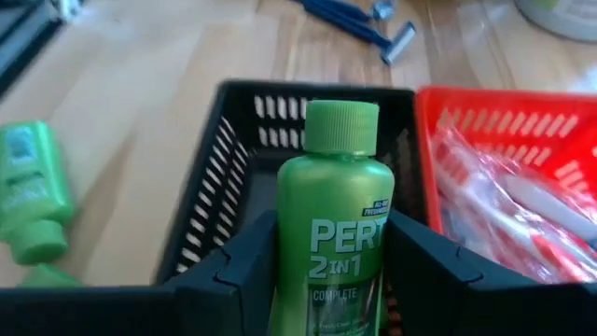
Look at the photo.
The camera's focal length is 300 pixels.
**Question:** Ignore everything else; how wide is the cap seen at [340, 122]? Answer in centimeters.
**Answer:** 1.4 cm

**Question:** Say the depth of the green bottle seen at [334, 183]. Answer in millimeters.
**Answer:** 82 mm

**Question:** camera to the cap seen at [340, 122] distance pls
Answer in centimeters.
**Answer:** 8.5 cm

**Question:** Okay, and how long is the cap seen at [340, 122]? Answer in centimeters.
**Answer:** 2.1 cm

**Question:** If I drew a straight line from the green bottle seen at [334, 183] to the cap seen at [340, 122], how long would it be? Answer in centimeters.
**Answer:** 1.7 cm

